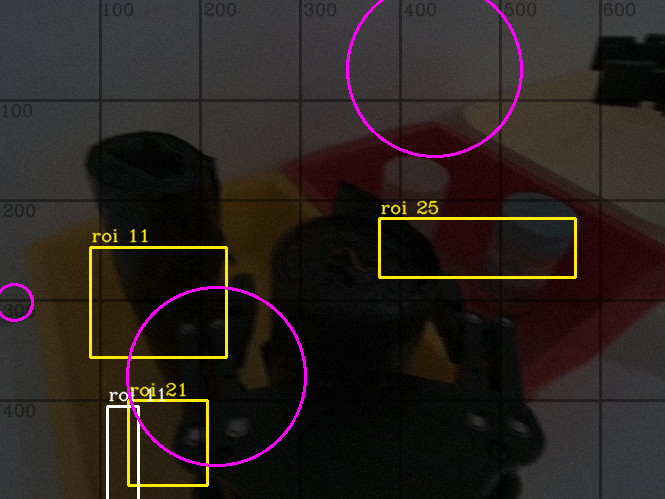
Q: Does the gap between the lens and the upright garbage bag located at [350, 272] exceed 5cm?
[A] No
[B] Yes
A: B
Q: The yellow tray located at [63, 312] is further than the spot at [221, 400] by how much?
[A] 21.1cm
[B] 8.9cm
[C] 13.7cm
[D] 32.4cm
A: C
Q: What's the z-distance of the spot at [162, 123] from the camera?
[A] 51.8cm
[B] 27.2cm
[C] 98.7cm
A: B
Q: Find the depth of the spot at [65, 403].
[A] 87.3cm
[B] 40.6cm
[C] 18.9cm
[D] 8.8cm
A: C
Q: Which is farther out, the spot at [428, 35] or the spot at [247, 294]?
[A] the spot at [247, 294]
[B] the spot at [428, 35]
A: B
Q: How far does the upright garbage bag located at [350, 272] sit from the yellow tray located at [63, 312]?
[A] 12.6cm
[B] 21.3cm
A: B
